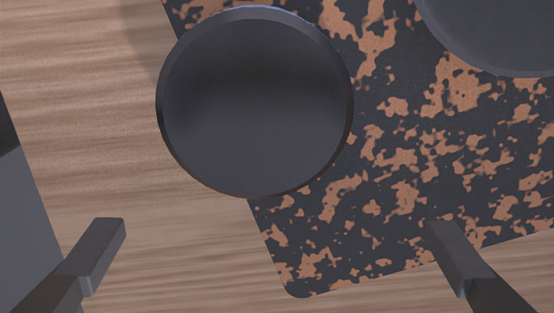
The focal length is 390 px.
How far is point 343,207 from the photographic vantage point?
223mm

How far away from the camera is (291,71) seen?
0.157 m

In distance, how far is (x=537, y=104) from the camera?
0.662ft

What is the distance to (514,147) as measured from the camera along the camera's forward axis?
0.211m

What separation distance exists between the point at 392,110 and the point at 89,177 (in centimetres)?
16.5

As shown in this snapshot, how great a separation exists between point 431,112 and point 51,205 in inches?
8.35

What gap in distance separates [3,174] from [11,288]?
1.507ft

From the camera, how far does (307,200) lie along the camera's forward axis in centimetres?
22.0

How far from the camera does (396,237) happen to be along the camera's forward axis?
0.761 feet

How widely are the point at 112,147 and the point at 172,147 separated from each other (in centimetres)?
5.5

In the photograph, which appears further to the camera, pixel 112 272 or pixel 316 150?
pixel 112 272

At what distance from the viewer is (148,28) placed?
0.598ft

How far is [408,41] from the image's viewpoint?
0.616 ft

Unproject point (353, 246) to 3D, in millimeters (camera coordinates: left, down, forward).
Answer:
(-46, 54, 234)

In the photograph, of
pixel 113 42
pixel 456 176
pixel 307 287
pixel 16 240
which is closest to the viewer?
pixel 113 42

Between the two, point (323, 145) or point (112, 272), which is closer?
point (323, 145)

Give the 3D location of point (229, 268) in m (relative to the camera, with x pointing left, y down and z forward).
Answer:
(0.029, 0.069, 0.238)
